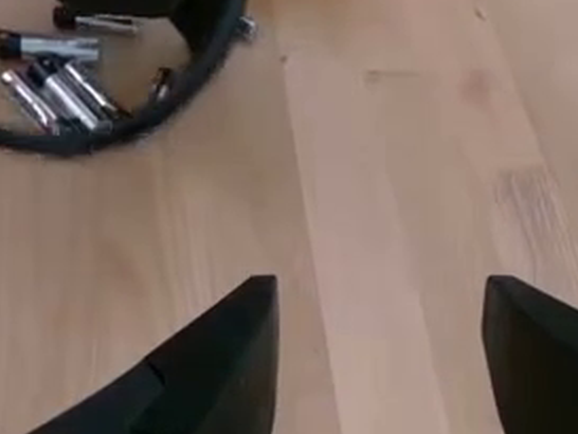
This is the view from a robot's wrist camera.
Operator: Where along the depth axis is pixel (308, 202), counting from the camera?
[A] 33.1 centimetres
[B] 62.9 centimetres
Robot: A
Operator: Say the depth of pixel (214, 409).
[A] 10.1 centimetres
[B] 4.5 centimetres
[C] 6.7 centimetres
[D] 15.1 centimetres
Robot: C
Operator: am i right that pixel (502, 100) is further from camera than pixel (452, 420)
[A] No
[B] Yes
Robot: B
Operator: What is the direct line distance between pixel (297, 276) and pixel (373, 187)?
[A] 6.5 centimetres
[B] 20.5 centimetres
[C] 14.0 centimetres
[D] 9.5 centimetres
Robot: A
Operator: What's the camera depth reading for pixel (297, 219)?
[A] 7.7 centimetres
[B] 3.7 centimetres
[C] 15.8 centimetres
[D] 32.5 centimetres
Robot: D
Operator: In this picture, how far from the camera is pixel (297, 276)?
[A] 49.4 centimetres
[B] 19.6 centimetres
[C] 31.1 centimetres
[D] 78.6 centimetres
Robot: C
